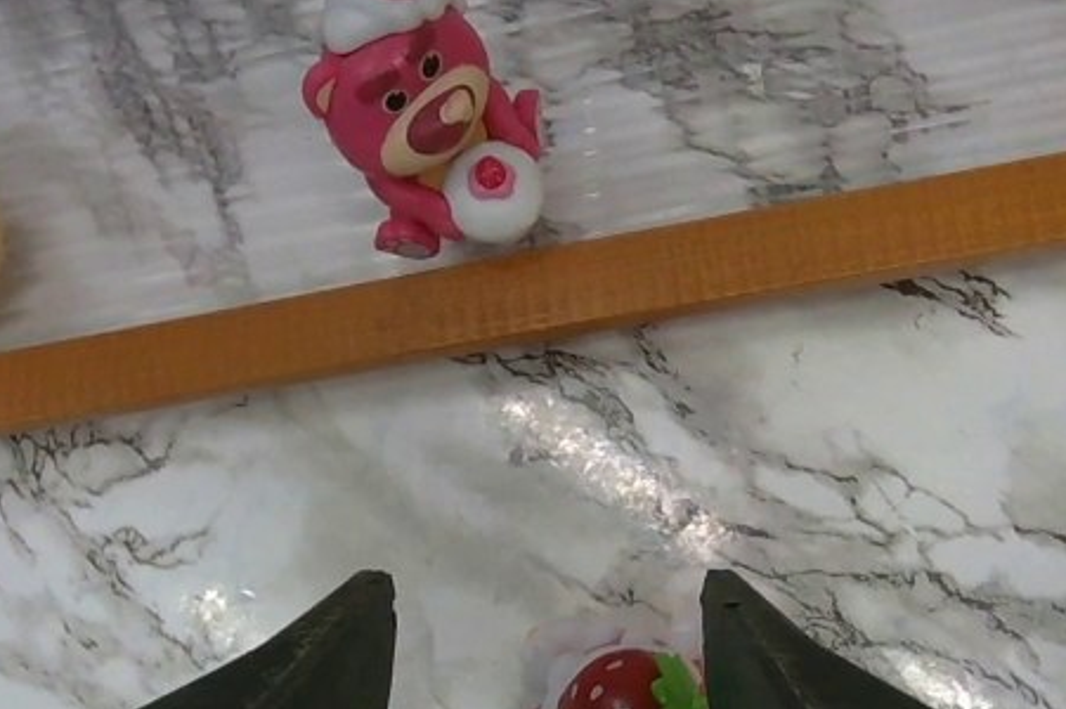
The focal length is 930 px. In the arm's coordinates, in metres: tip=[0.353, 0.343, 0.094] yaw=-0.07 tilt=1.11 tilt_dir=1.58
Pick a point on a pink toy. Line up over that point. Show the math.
Pink toy: at (405, 95)
Where the gripper would land: (609, 625)
Error right in the image ≈ -0.029 m
Error up in the image ≈ 0.098 m
Image right, in the arm's axes = (cos(yaw), sin(yaw)) = (cos(-0.07), sin(-0.07)) = (0.998, -0.070)
Image up, in the arm's axes = (-sin(yaw), cos(yaw)) = (0.070, 0.998)
Move = error right × image right + error up × image up = -0.029 × (0.998, -0.070) + 0.098 × (0.070, 0.998) = (-0.022, 0.100) m
New position = tip + move = (0.353, 0.343) + (-0.022, 0.100) = (0.331, 0.443) m
Distance to move = √((-0.022)² + 0.100²) = 0.102 m
Lined up already (within 0.02 m)? 0.102 ≥ 0.02, so no
